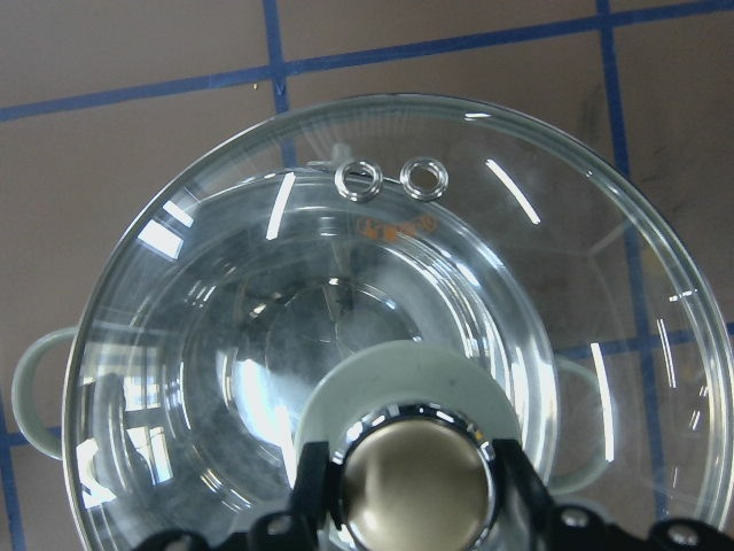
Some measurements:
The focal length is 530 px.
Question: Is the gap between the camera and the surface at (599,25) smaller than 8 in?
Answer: no

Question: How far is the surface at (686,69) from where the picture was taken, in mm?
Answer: 381 mm

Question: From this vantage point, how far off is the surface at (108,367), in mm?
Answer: 205 mm

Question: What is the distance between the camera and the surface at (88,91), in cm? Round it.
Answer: 38 cm

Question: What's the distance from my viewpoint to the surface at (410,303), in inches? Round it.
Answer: 11 in

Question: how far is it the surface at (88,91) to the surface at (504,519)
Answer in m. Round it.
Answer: 0.39 m

